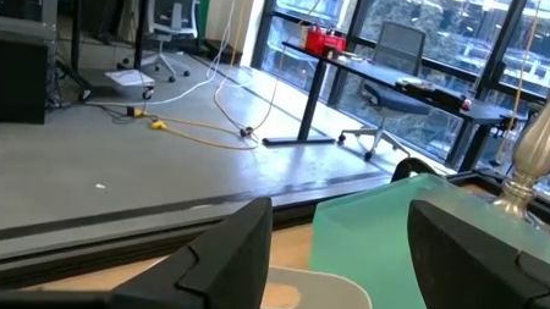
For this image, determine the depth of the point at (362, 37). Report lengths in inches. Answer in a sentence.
The range from the camera to the point at (362, 37) is 152.9 in.

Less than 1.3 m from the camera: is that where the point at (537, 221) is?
Yes

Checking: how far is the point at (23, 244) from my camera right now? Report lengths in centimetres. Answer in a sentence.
The camera is separated from the point at (23, 244) by 151.1 cm.

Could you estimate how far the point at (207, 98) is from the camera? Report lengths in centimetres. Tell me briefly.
The point at (207, 98) sits 356.1 cm from the camera.

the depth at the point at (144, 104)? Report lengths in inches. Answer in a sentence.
The point at (144, 104) appears at a camera distance of 120.1 in.

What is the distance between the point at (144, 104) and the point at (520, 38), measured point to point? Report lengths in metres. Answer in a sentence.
The segment joining the point at (144, 104) and the point at (520, 38) has a length of 2.936 m.

